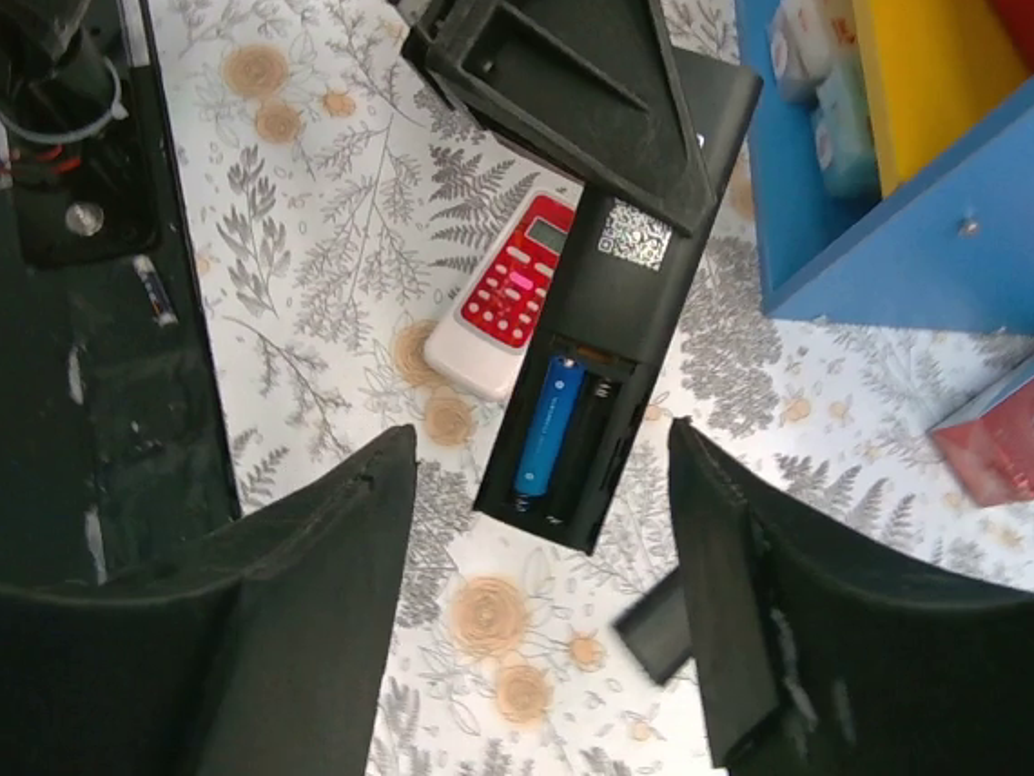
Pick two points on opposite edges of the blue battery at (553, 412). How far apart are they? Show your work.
Real size ≈ 4.8 cm
Edge pixels: (524, 508), (570, 359)
Size in pixels = √((570 − 524)² + (508 − 359)²) = 156 px
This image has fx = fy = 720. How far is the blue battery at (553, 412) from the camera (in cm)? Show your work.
Depth = focal length × real size ÷ size in pixels = 720 × 4.8 ÷ 156 = 22.2 cm
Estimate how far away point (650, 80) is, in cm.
19.6
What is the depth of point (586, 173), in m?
0.202
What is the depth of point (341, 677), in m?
0.091
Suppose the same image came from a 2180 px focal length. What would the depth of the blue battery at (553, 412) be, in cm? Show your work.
Depth = focal length × real size ÷ size in pixels = 2180 × 4.8 ÷ 156 = 67.1 cm
